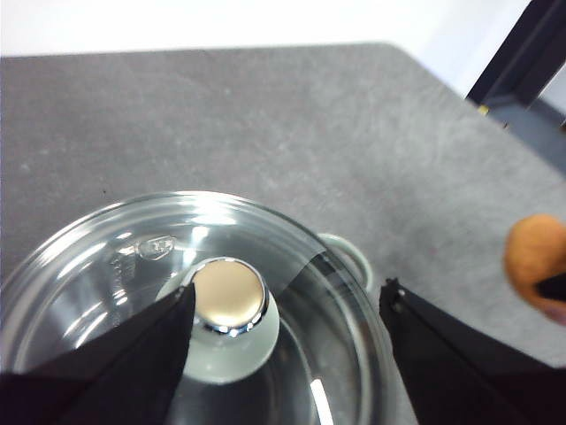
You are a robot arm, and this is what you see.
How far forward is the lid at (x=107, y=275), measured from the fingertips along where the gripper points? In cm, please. Around 13.9 cm to go.
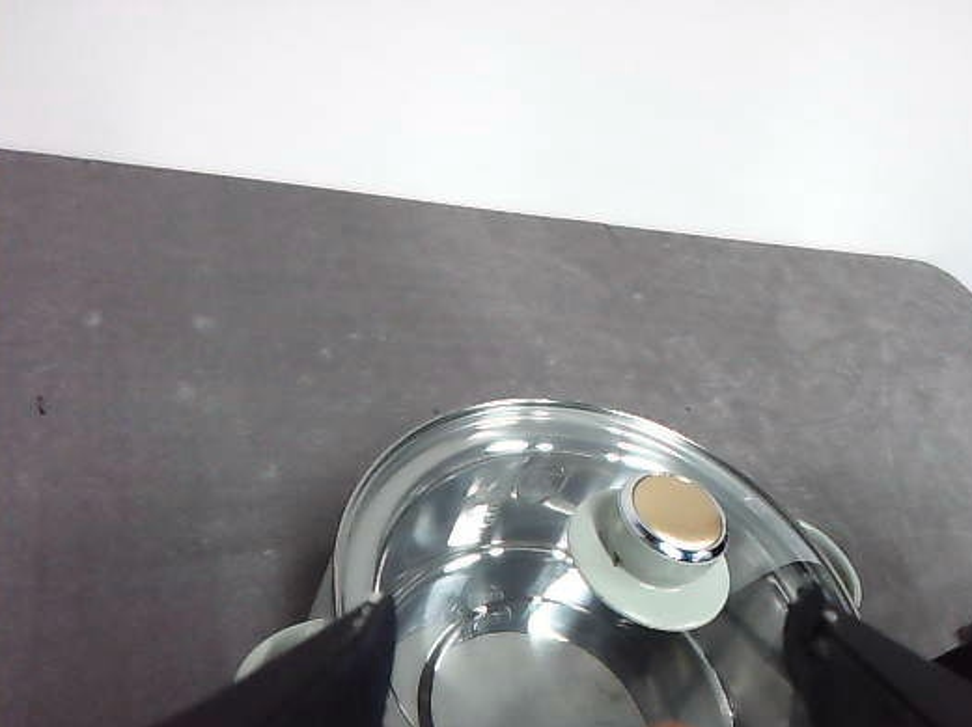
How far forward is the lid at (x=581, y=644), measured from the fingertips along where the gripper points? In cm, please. Around 27.8 cm to go.
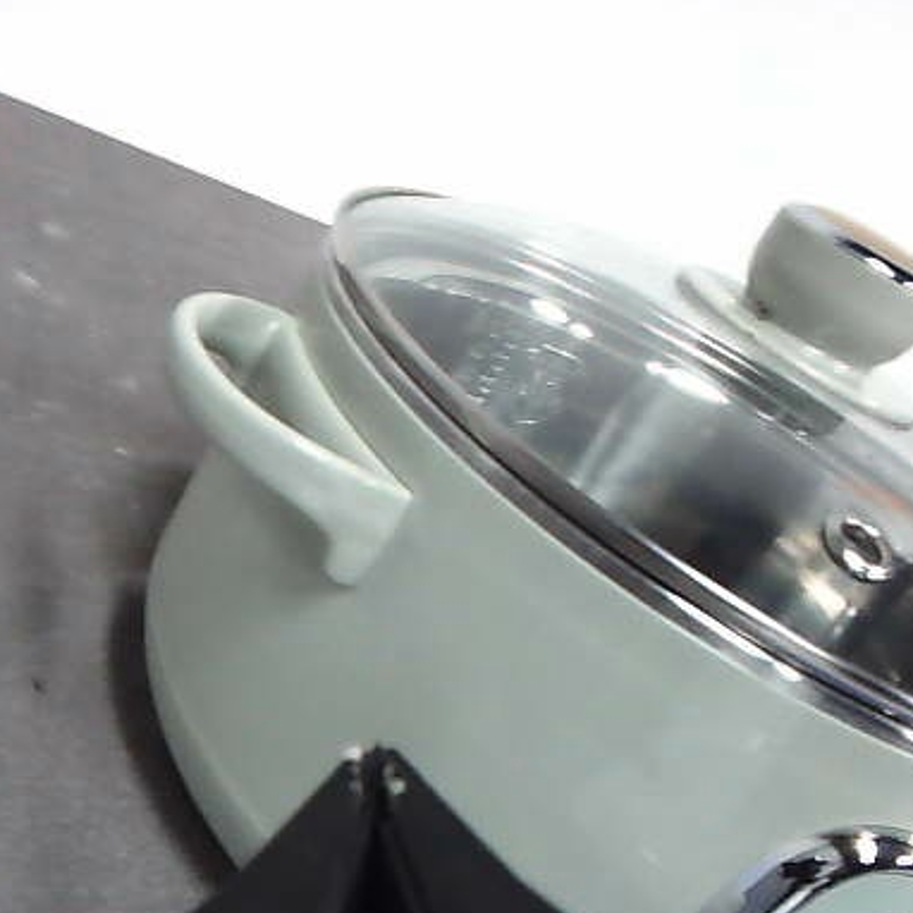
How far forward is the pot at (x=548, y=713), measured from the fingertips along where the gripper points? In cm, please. Around 6.1 cm to go.
